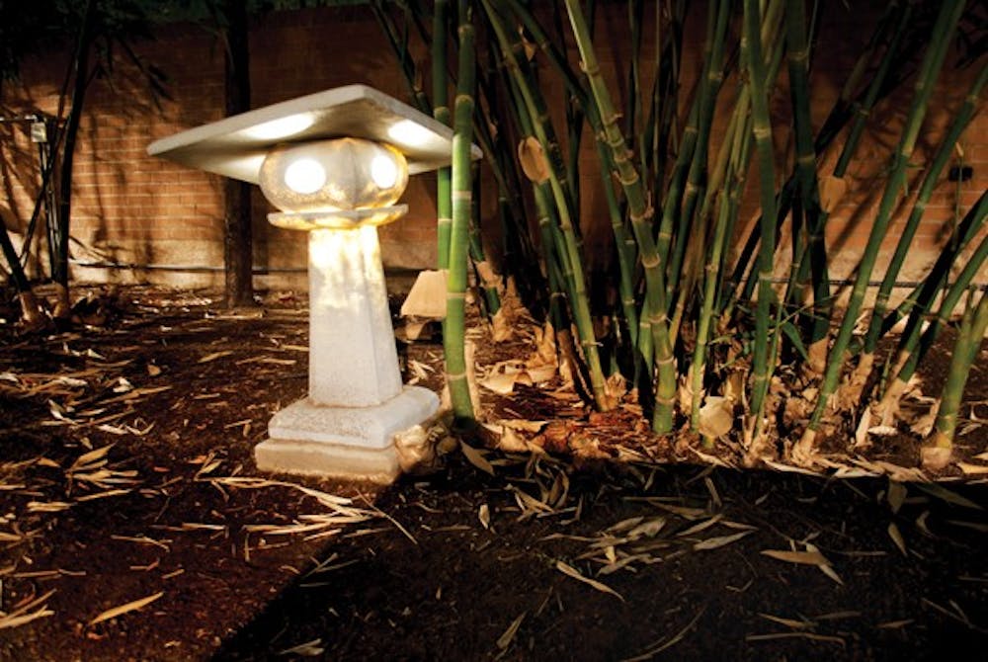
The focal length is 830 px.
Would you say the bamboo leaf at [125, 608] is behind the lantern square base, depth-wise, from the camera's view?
no
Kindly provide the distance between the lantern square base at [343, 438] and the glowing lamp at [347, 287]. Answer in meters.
approximately 0.32 metres
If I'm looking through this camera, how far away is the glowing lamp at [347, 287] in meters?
approximately 1.71 metres
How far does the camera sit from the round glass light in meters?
approximately 1.58 metres
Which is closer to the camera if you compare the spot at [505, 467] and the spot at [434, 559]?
the spot at [434, 559]
